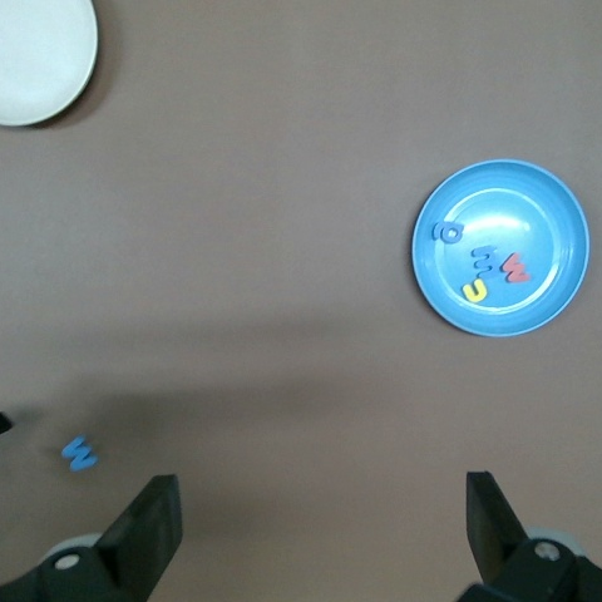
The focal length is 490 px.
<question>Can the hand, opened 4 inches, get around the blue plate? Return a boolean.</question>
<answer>False</answer>
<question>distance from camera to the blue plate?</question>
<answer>That's 21.8 inches.</answer>
